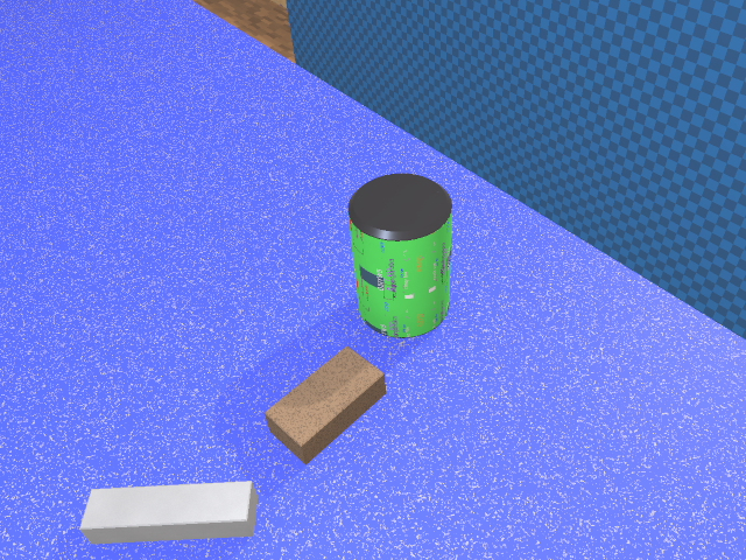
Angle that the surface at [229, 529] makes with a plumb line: 0 degrees
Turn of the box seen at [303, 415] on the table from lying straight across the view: 45 degrees
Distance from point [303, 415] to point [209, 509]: 8.3 centimetres
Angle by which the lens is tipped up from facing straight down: 45 degrees
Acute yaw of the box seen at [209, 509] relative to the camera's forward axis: 88 degrees
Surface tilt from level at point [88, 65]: 0 degrees
